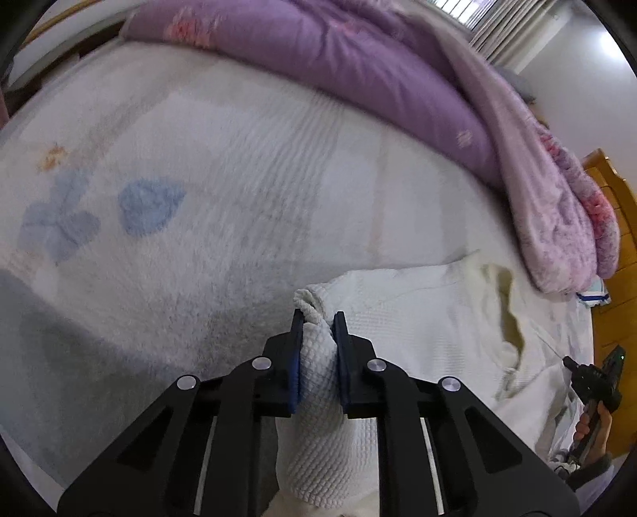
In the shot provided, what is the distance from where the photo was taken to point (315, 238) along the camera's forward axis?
193 millimetres

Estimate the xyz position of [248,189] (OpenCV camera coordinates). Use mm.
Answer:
(-59, -54, 184)

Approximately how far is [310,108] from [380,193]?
138 mm

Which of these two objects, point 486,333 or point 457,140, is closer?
point 486,333

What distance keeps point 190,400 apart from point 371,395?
0.06m

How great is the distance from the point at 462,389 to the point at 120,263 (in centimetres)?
19.5

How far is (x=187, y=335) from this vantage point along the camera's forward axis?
12.9 centimetres

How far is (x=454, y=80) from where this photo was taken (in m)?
0.34

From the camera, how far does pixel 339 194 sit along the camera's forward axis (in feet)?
0.73

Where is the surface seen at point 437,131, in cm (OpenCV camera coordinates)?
(18.2, -19.8, 31.7)

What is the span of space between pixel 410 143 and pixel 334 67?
15.8 cm

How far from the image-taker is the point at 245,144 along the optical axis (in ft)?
0.66

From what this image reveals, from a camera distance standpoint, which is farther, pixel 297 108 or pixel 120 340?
pixel 297 108

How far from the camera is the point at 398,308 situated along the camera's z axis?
0.18 meters

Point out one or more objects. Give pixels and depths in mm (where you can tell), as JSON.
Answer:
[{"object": "wooden cabinet", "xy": [614, 310]}, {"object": "cream waffle-knit garment", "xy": [418, 318], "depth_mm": 184}, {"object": "purple quilt", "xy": [339, 60], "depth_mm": 254}, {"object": "white fluffy blanket", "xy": [199, 159], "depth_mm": 175}]

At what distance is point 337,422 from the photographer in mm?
83

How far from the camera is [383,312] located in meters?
0.17

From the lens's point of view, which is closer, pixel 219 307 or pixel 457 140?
pixel 219 307
